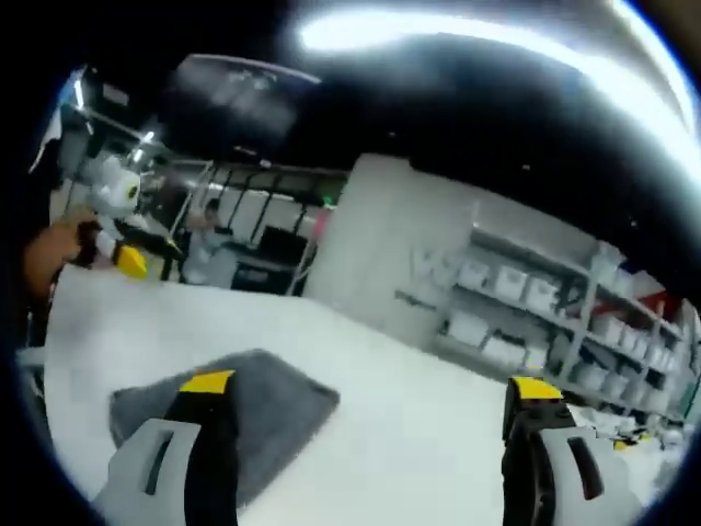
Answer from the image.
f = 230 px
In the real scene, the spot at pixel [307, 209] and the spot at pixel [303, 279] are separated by 1.51 meters, point to point.
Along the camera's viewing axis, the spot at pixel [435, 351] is 2.44 meters out.
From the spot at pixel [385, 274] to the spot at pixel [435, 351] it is 1.09 meters.
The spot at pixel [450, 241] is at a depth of 2.65 meters.
